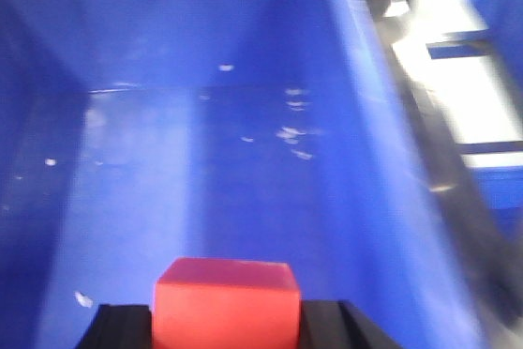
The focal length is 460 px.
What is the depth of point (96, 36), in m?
0.501
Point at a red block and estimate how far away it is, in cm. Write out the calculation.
Location: (226, 318)
Opposite edges: (152, 340), (295, 348)
Span in pixels = sqrt((295 - 152)**2 + (348 - 340)**2) = 143 px
Actual span ~ 3.2 cm
Depth = focal length * actual span / span in pixels = 460 * 3.2 / 143 = 10.3 cm
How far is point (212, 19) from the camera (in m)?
0.492
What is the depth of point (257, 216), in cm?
44.2
